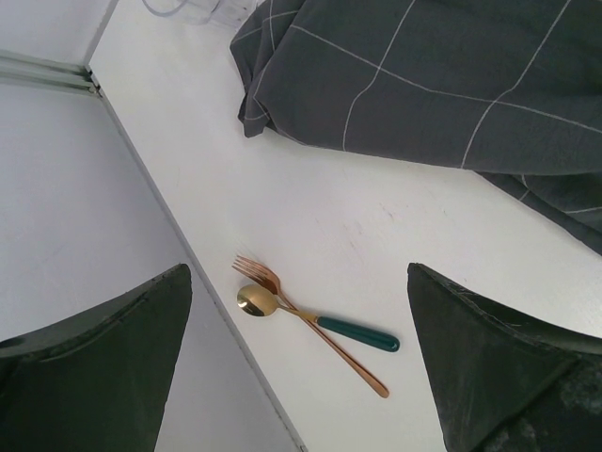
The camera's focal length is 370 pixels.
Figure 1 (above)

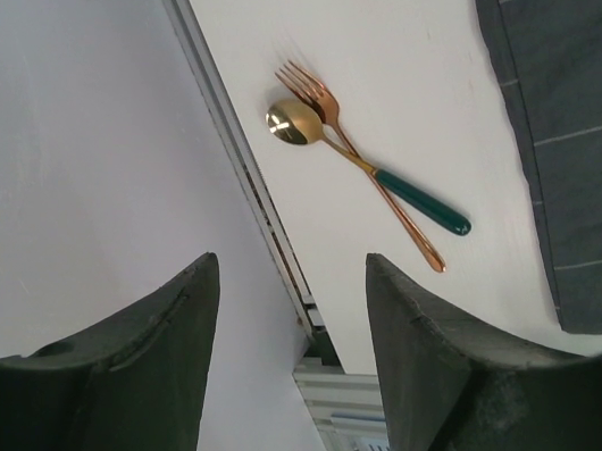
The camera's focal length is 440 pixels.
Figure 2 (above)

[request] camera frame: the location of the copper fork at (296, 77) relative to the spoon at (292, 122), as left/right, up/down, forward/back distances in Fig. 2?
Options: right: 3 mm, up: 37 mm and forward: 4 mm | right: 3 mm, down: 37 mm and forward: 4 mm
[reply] right: 3 mm, up: 37 mm and forward: 4 mm
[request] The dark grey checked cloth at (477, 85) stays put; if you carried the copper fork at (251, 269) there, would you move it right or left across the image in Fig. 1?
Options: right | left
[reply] right
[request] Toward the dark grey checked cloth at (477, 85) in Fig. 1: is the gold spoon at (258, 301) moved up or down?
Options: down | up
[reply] up
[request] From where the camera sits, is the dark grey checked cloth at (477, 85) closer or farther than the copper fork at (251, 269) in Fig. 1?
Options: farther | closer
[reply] closer
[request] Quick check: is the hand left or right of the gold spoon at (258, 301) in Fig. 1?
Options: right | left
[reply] right
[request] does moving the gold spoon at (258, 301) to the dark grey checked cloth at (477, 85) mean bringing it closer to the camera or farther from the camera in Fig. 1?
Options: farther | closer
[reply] closer
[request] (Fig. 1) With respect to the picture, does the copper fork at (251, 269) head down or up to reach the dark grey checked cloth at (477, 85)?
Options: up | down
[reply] up
